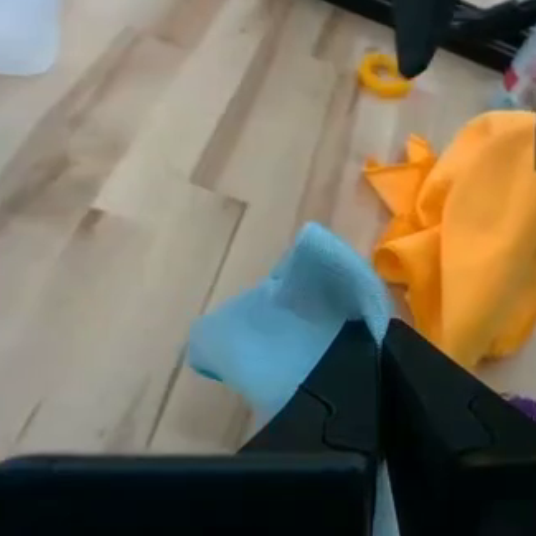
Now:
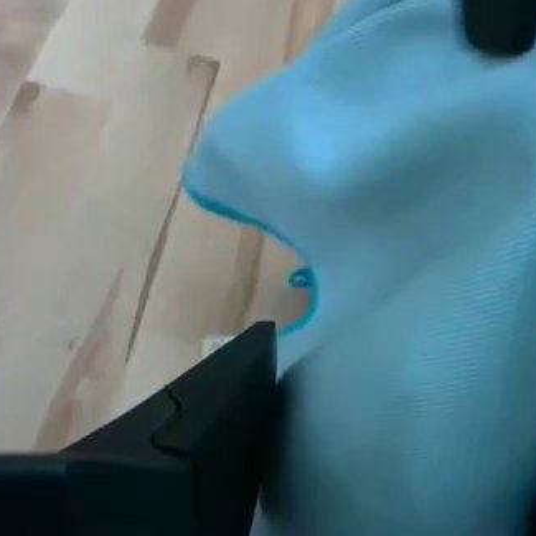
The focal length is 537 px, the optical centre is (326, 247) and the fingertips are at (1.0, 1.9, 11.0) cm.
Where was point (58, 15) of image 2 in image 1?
[122, 156]
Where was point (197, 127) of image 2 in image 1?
[224, 257]
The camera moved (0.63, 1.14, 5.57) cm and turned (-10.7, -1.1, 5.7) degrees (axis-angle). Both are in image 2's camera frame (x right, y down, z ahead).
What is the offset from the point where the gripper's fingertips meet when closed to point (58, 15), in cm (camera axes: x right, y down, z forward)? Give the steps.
Same point in image 1: (122, 156)
Lens distortion: small
With the camera's turn undone = (122, 156) rotated by (10.7, 1.1, -5.7) degrees = (111, 71)
Disparity in y = 71 - 15 = 56 px
Pixels from centre = 71 - 247 = -176 px
Depth = (focal length * move down - pixels from centre * move ahead) / disparity = (537 * 1.14 - (-176) * 5.57) / 56 = (612.18 - (-980.32)) / 56 = 1592.5 / 56 = 28.4 cm
Right of the camera ~ -14.3 cm
Down from the camera ~ -12.4 cm
Offset = (right, down, depth) - fingertips = (-14.3, -12.4, 28.4) - (1.0, 1.9, 11.0) = (-15.3, -14.3, 17.4) cm
Would the fingertips close on that exact spot? no
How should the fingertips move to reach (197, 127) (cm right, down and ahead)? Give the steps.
Same point in image 1: (224, 257)
Lens distortion: small
With the camera's turn undone = (224, 257) rotated by (10.7, 1.1, -5.7) degrees = (230, 166)
Disparity in y = 166 - 127 = 39 px
Pixels from centre = 166 - 247 = -81 px
Depth = (focal length * move down - pixels from centre * move ahead) / disparity = (537 * 1.14 - (-81) * 5.57) / 39 = (612.18 - (-451.17)) / 39 = 1063.35 / 39 = 27.3 cm
Right of the camera = (x - centre x) * depth / focal length = (197 - 326) * 27.3 / 537 = -6.6 cm
Down from the camera = (y - centre y) * depth / focal length = (127 - 247) * 27.3 / 537 = -6.1 cm
Offset = (right, down, depth) - fingertips = (-6.6, -6.1, 27.3) - (1.0, 1.9, 11.0) = (-7.6, -8.0, 16.3) cm
Would the fingertips close on that exact spot? no
